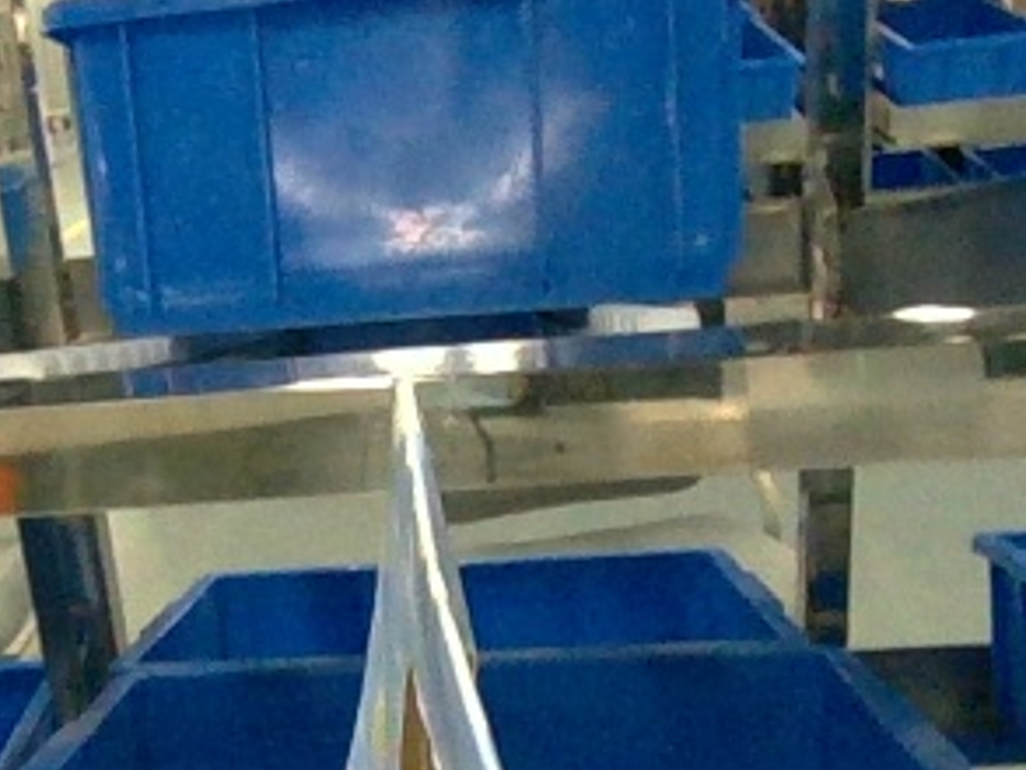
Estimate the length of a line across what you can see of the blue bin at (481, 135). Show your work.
Physical size: about 32.6 cm
Opposite edges: (89, 174), (738, 111)
Size in the image = sqrt((738 - 89)^2 + (174 - 111)^2) = 652 px
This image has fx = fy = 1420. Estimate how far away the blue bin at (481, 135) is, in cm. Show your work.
Distance from the camera = focal length * physical size / size in the image = 1420 * 32.6 / 652 = 71.0 cm
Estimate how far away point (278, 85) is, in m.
0.70
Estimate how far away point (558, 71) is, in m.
0.68
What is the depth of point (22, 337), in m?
1.15
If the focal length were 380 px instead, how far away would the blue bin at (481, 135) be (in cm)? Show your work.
Distance from the camera = focal length * physical size / size in the image = 380 * 32.6 / 652 = 19.0 cm
